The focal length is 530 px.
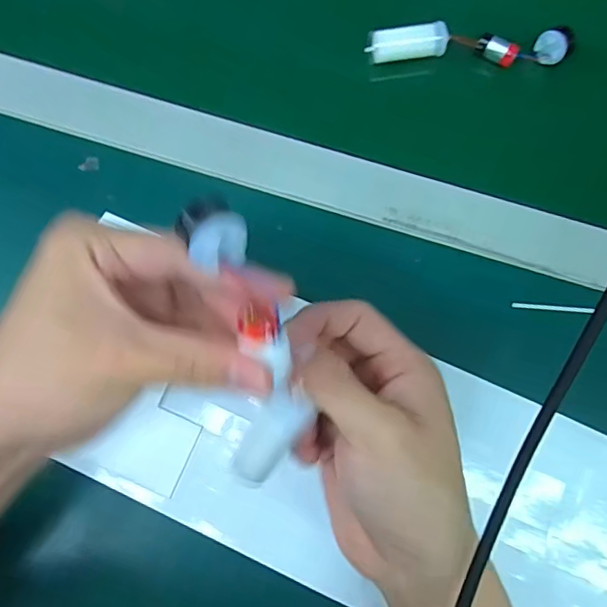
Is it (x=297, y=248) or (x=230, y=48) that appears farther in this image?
(x=230, y=48)

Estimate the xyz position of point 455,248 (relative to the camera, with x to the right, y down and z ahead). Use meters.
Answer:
(0.099, -0.036, 0.344)

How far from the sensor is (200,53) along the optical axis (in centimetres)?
118.4

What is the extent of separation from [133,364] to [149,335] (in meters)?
0.01

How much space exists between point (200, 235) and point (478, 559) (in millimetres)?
165

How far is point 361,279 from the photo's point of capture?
0.34 meters

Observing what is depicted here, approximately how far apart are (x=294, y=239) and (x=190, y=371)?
0.17 metres

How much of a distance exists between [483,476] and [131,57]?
121.4 cm

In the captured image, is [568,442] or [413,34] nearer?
[568,442]

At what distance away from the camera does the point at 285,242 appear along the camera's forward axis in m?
0.34

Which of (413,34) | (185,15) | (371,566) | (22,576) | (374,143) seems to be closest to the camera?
(371,566)

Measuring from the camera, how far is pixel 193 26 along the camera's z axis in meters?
1.15

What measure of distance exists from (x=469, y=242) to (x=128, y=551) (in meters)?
0.29

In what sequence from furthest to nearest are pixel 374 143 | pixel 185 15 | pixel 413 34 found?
pixel 374 143
pixel 185 15
pixel 413 34

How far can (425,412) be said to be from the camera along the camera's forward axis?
8.89 inches

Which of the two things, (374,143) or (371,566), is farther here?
(374,143)

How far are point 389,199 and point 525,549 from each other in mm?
226

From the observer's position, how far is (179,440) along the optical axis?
0.32 metres

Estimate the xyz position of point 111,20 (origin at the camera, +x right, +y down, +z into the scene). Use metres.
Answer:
(-0.415, -0.612, 1.138)

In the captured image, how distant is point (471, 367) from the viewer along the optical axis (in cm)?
32.4

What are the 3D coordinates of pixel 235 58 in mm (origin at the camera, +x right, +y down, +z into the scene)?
(-154, -556, 1196)

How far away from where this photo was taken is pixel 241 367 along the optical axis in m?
0.19

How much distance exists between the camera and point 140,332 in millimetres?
188
